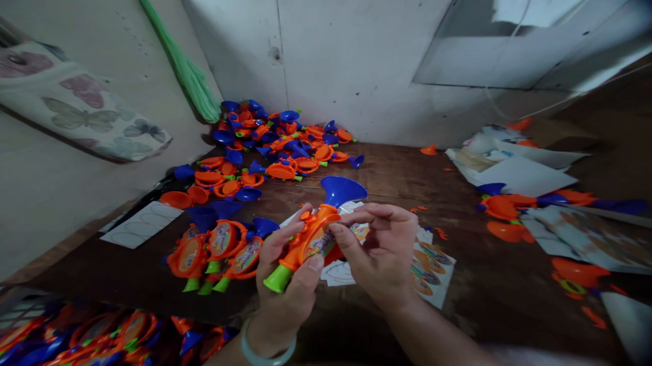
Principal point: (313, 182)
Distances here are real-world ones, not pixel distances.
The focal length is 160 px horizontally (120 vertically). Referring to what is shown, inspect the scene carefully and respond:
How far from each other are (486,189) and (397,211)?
58.4cm

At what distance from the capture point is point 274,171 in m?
0.499

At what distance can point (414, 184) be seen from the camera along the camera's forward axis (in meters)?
0.554

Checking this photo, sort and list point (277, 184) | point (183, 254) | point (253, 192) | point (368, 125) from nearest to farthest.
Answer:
point (183, 254) → point (253, 192) → point (277, 184) → point (368, 125)

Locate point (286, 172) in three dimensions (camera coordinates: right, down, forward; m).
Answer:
(-0.086, -0.041, 0.507)

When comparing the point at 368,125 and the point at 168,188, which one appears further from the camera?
the point at 368,125

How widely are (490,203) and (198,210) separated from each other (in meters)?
0.809

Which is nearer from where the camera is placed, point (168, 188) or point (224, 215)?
point (224, 215)

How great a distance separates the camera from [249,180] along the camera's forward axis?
0.504m

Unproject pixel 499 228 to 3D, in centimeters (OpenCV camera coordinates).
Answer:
(48.3, 15.9, 41.6)

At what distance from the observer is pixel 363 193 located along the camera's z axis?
0.205 m

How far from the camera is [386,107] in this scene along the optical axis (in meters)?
0.626

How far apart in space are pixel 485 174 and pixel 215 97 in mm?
1035

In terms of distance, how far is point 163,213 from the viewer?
0.423 meters

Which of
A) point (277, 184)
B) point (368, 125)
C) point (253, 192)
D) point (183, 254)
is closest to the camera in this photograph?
point (183, 254)

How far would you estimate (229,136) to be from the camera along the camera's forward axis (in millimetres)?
606

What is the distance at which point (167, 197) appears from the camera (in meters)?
0.450

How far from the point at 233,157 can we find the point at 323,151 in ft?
1.064

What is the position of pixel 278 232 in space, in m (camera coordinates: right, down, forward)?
(-0.034, 0.065, 0.155)

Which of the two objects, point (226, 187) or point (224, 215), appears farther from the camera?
point (226, 187)

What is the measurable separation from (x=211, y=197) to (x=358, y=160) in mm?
498

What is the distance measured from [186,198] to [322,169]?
44.2 cm

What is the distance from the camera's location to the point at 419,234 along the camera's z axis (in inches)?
15.76
